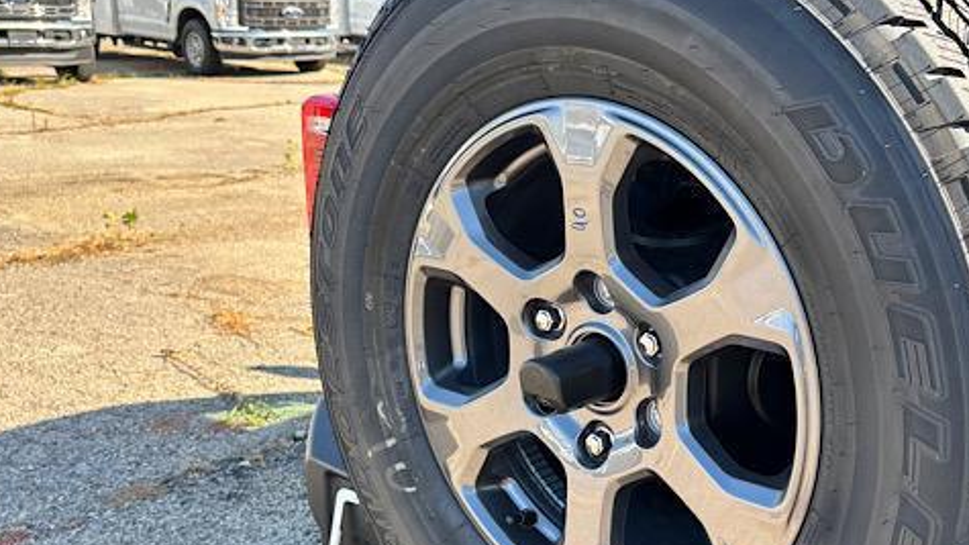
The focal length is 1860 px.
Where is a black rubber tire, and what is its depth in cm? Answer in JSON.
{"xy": [884, 282], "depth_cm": 141.2}
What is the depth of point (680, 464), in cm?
157.8
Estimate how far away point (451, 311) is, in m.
1.797
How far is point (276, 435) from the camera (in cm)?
306.4
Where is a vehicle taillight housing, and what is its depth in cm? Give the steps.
Pixel: (315, 143)
Opposite edges: (309, 227), (323, 94)
Span in the image = sqrt((323 - 309)^2 + (227 - 94)^2) = 134 px
True span: about 15.2 cm
Distance = focal length * true span / span in the image = 1860 * 15.2 / 134 = 211.0 cm
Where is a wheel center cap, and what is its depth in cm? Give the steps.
Pixel: (576, 376)
Opposite edges: (521, 388), (625, 366)
Span in the image = sqrt((625 - 521)^2 + (388 - 366)^2) = 106 px
True span: about 9.1 cm
Distance = focal length * true span / span in the image = 1860 * 9.1 / 106 = 159.7 cm
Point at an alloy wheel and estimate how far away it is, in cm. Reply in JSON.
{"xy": [615, 364], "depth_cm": 160.2}
